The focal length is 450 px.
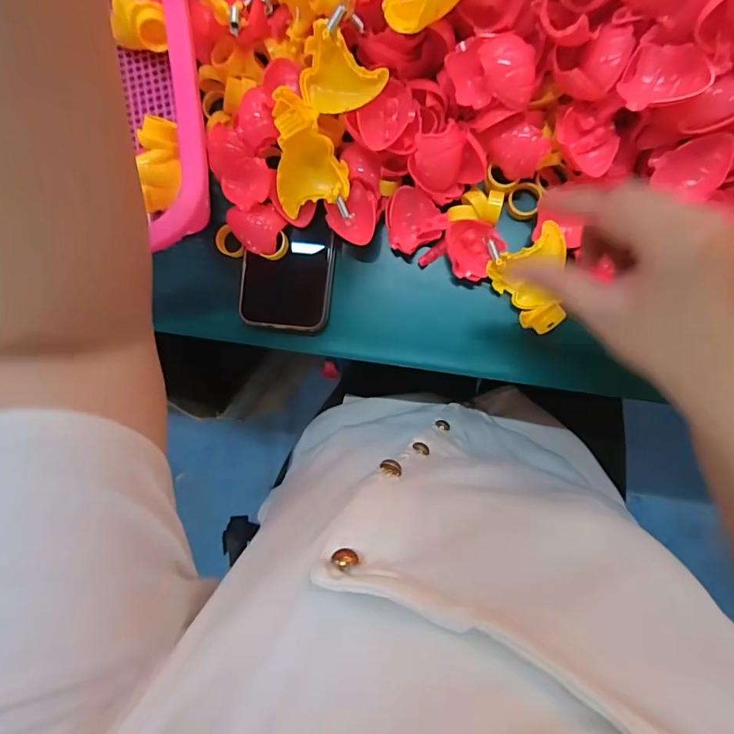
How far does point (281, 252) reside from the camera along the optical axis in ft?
1.163

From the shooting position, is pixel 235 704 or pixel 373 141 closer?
pixel 235 704

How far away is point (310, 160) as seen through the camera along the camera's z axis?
320mm

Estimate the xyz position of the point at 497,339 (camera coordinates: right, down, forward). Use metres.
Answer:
(0.108, -0.022, 0.368)

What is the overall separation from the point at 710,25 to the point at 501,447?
323 millimetres

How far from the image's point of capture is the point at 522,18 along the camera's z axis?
0.282 m

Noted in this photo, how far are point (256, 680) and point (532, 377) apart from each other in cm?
28.5

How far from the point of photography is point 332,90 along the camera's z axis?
0.315 metres

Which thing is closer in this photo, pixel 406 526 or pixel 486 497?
pixel 406 526

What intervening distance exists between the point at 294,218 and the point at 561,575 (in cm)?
29.9

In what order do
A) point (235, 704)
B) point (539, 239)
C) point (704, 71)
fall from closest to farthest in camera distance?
point (235, 704) < point (704, 71) < point (539, 239)

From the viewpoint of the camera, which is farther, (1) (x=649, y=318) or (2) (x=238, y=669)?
(1) (x=649, y=318)

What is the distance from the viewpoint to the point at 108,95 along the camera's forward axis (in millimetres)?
171

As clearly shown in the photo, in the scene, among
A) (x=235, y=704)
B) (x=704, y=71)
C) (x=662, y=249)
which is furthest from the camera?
(x=704, y=71)

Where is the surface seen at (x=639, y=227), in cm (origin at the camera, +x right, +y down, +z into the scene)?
(13.1, -6.7, 21.3)

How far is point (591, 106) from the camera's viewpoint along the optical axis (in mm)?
294

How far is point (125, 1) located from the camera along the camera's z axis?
0.336 meters

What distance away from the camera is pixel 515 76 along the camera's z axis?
10.87 inches

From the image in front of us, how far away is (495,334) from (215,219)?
254mm

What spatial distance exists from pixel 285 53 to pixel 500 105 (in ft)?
0.541

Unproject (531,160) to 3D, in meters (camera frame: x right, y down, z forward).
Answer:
(0.114, -0.144, 0.307)

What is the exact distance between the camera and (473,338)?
37.1cm

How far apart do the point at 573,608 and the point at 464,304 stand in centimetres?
23.2
